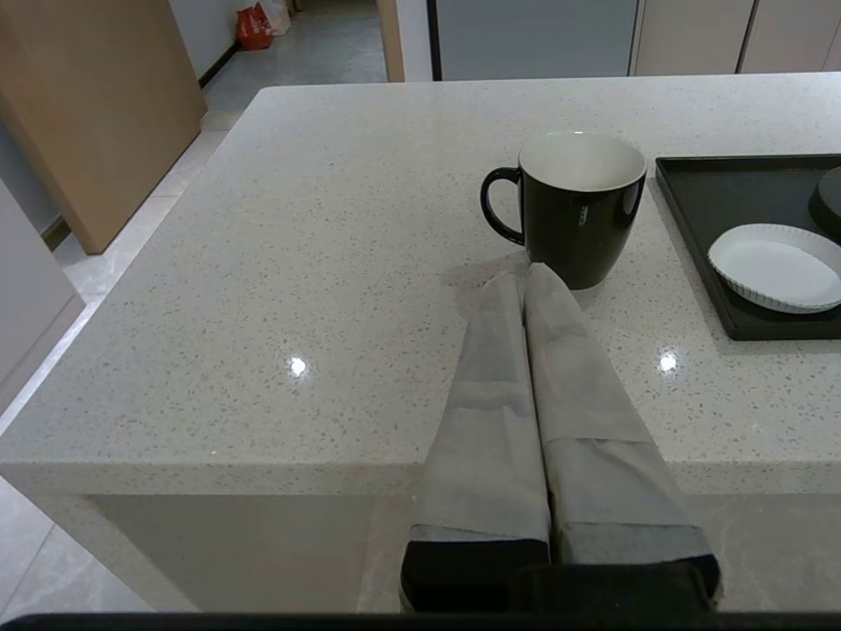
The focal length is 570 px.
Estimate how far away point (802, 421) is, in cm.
35.2
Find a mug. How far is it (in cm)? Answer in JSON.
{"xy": [579, 206], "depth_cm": 38.4}
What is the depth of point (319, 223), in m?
0.531
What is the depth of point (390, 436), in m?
0.354
